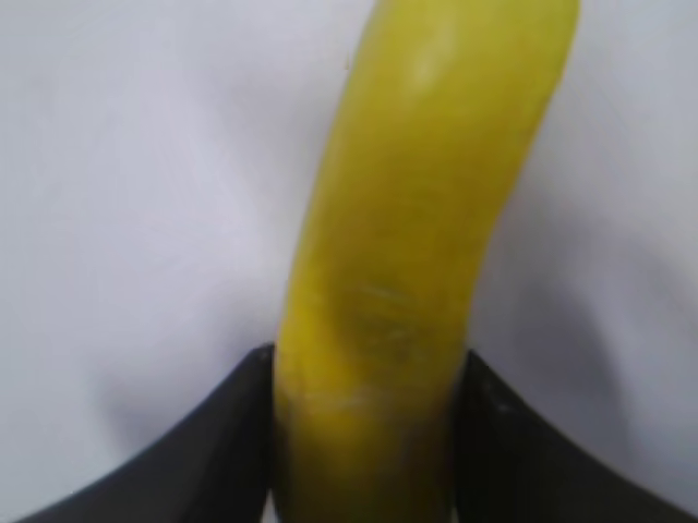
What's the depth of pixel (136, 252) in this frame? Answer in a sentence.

The camera is 10.9 centimeters from pixel (136, 252).

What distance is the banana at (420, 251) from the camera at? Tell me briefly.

Somewhere near 10.2 centimeters.

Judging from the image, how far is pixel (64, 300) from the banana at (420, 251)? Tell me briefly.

7.3 centimeters

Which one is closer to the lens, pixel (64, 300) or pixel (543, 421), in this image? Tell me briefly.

Going with pixel (543, 421).

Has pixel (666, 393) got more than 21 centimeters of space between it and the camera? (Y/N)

N

